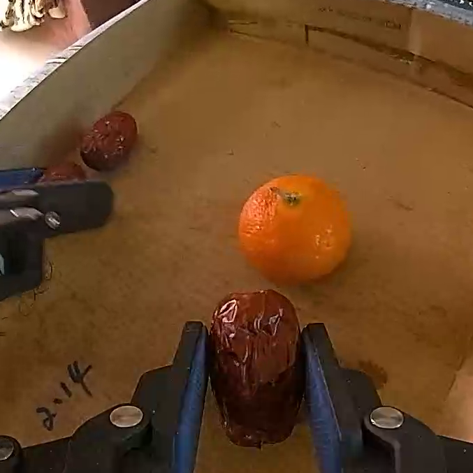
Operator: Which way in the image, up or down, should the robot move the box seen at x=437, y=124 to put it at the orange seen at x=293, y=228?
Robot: down
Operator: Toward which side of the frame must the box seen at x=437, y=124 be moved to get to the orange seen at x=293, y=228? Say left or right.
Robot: left
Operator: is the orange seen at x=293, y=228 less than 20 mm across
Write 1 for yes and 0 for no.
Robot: 0
